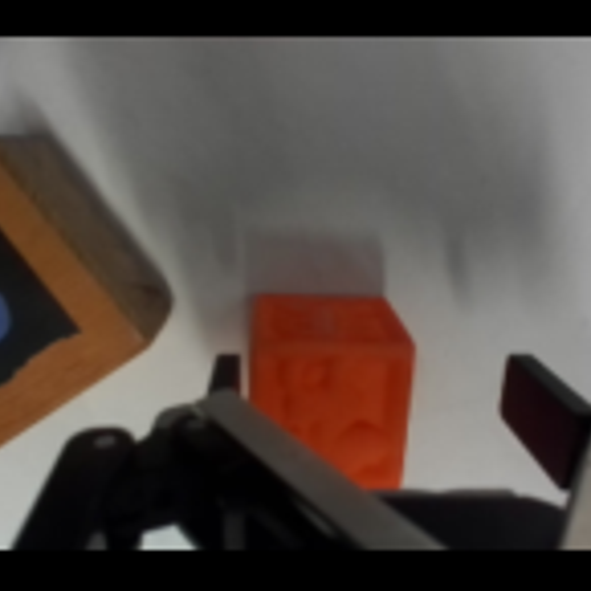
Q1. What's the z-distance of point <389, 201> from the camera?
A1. approximately 194 millimetres

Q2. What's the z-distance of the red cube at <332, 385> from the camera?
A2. approximately 158 millimetres

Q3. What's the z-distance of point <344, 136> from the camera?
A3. approximately 187 millimetres

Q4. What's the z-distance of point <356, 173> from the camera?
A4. approximately 191 millimetres

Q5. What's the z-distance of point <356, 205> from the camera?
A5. approximately 194 millimetres

